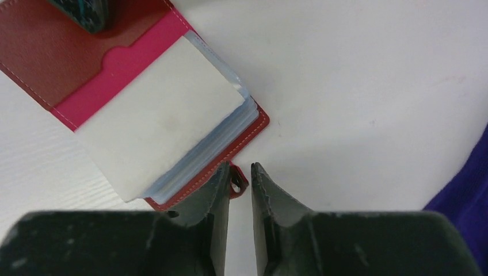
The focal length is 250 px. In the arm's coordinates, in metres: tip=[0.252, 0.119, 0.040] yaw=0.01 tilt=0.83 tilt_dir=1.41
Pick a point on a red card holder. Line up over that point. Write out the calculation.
Red card holder: at (72, 66)
Where the gripper would land: (232, 158)
Error right in the picture ≈ -0.103 m
Error up in the picture ≈ 0.062 m
Picture right, in the arm's axes = (cos(yaw), sin(yaw)) = (cos(0.01), sin(0.01)) = (1.000, 0.010)
Picture up, in the arm's axes = (-sin(yaw), cos(yaw)) = (-0.010, 1.000)
Move = error right × picture right + error up × picture up = -0.103 × (1.000, 0.010) + 0.062 × (-0.010, 1.000) = (-0.104, 0.061) m
Target = tip + move = (0.252, 0.119) + (-0.104, 0.061) = (0.148, 0.180) m
Distance to move = √((-0.104)² + 0.061²) = 0.121 m
Lined up already (within 0.02 m)? 0.121 ≥ 0.02, so no
